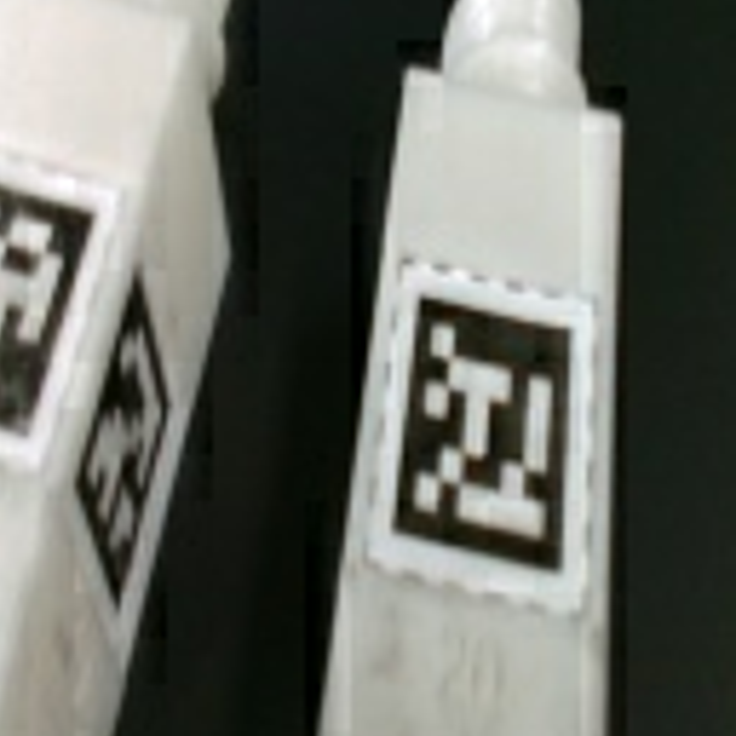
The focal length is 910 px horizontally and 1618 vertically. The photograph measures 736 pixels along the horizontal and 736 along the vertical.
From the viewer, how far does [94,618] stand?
11.6 centimetres

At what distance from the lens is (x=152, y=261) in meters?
0.12

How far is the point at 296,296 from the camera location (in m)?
0.15

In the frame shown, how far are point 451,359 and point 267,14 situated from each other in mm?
79

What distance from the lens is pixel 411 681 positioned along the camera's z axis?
0.309 feet

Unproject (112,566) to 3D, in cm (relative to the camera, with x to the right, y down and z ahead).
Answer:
(-3.2, 1.4, 11.9)

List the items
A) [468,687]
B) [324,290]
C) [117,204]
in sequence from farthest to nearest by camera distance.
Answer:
1. [324,290]
2. [117,204]
3. [468,687]

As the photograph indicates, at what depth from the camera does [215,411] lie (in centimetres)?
14.4

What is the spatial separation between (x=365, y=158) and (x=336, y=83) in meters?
0.01

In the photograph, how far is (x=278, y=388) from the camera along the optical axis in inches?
5.70

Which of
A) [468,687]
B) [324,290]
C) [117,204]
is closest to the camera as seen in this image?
[468,687]

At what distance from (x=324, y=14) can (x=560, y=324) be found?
0.08 m

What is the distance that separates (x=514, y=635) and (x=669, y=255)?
7.1 centimetres

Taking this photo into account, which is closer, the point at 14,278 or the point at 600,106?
the point at 14,278

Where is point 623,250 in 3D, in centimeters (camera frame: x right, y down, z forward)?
(4.4, -1.1, 15.2)

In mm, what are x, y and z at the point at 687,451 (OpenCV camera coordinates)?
(50, 7, 139)

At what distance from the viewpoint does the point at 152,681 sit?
0.13 meters

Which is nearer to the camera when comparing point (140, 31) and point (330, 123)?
point (140, 31)

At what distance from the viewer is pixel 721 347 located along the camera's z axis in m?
0.14

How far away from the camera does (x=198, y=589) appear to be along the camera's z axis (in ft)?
0.44
